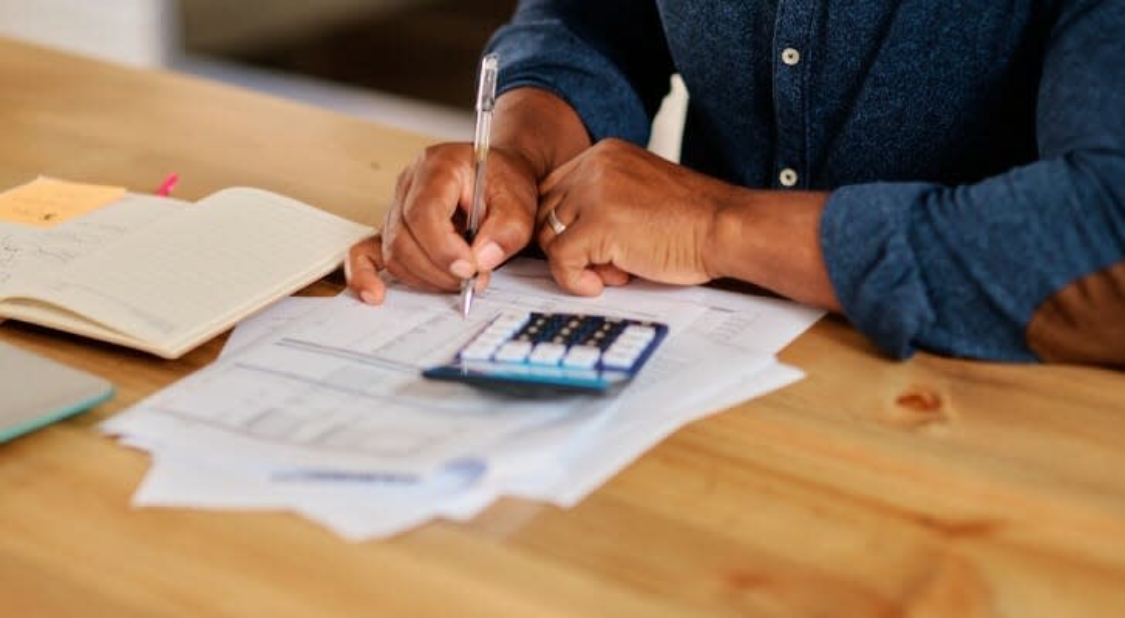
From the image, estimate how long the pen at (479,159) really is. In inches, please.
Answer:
5.6 inches
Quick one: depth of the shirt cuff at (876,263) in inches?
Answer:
42.1 inches
